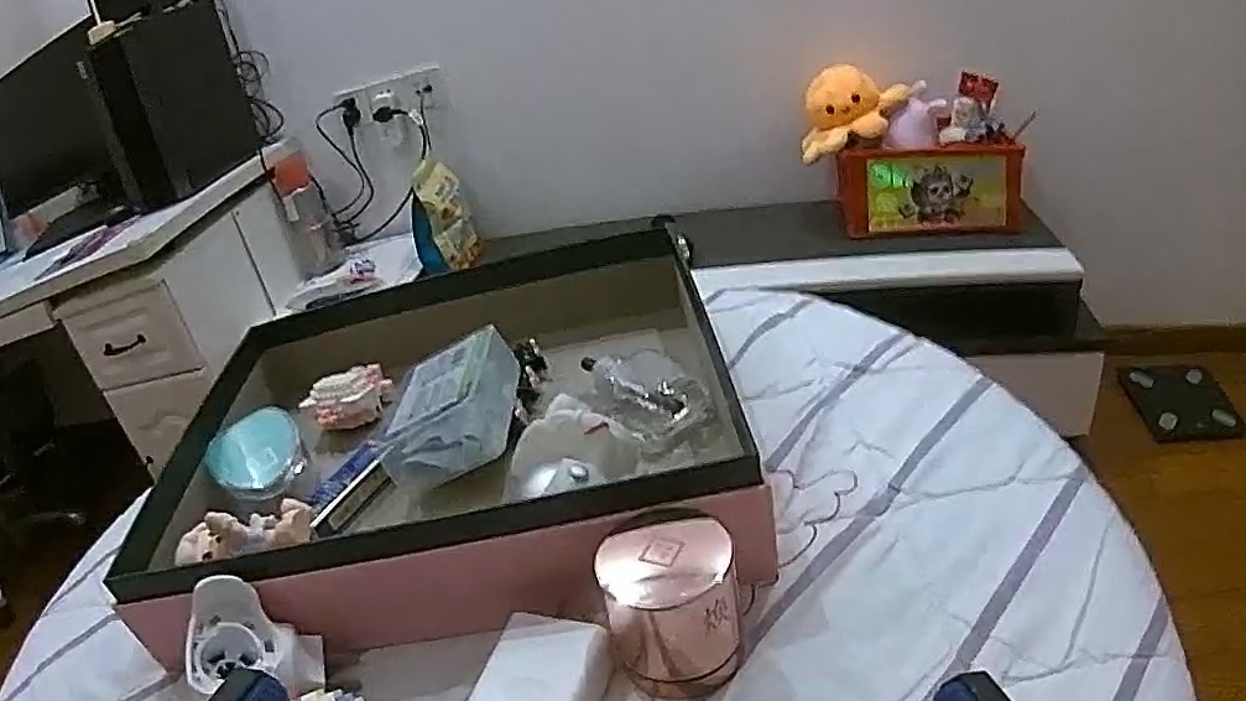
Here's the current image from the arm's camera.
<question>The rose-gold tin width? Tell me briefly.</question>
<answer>Just about 43 millimetres.</answer>
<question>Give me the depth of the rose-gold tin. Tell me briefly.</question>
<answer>234 millimetres, roughly.</answer>
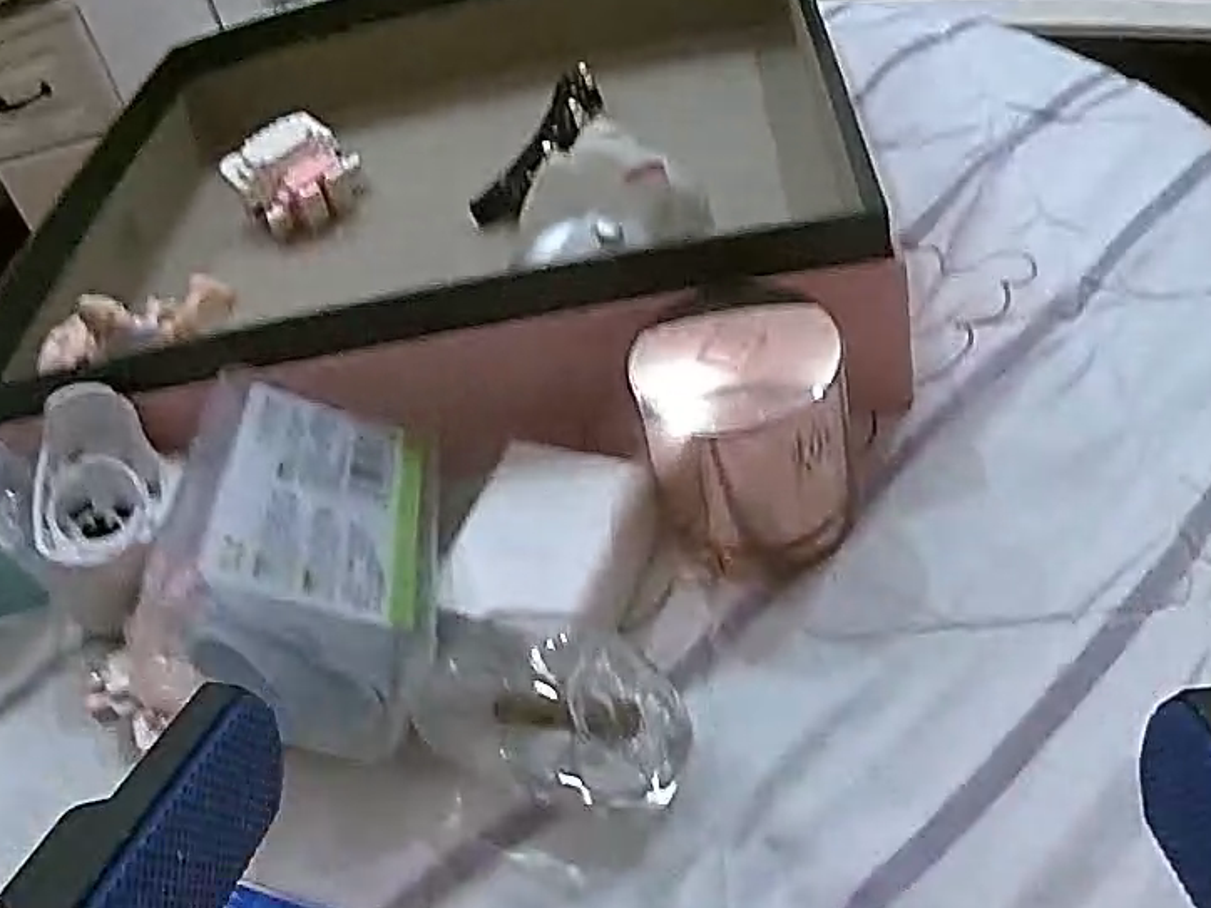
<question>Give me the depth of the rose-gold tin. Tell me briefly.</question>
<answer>209 millimetres, roughly.</answer>
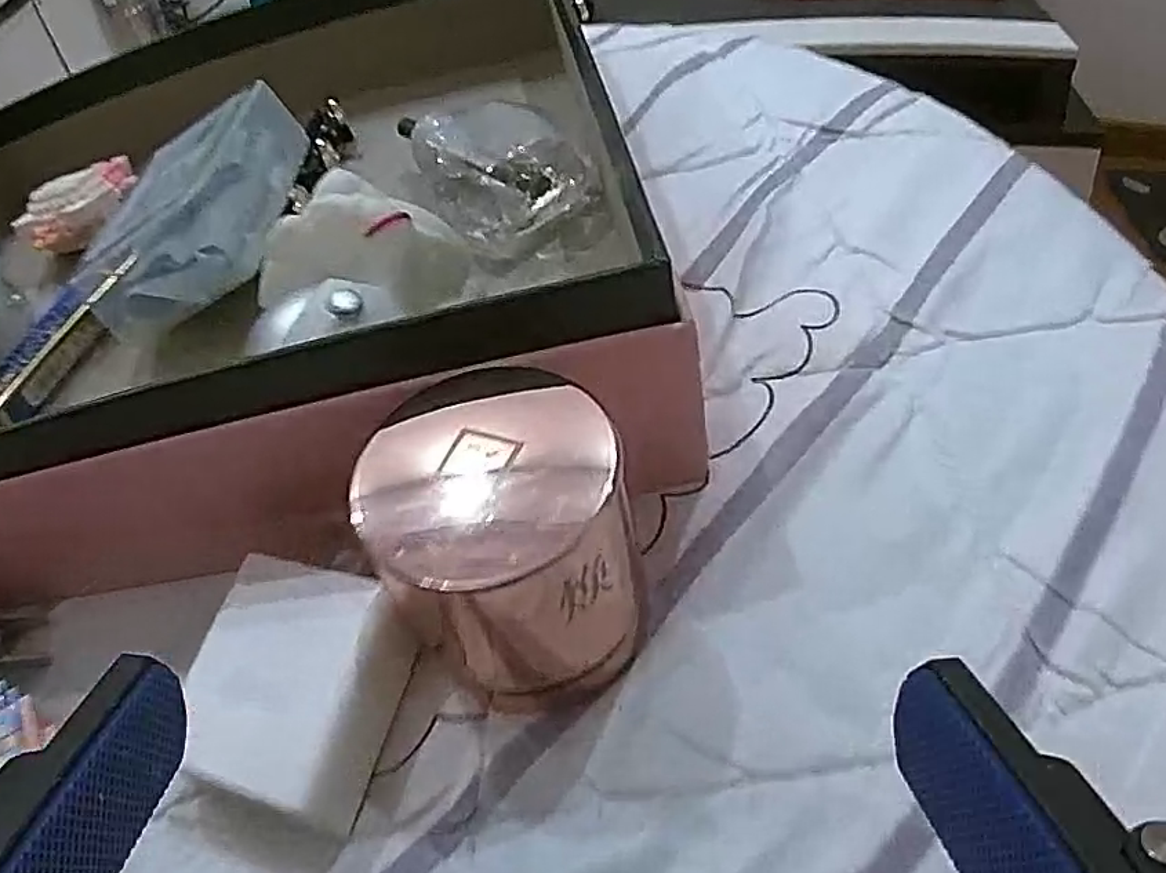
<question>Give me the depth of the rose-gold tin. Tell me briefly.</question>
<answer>133 millimetres, roughly.</answer>
